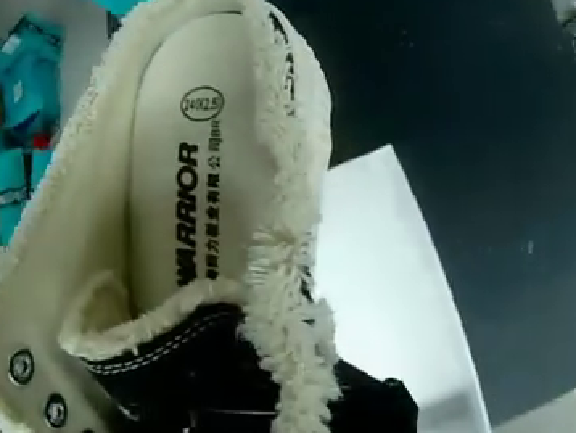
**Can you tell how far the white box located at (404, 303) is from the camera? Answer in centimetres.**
38.8

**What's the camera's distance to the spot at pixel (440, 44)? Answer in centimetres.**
36.7

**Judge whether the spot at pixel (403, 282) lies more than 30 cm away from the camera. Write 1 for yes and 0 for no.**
1

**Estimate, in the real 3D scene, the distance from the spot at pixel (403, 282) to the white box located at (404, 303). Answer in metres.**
0.027

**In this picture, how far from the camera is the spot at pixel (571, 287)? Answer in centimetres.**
34.0

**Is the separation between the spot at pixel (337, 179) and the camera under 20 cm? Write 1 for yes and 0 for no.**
0

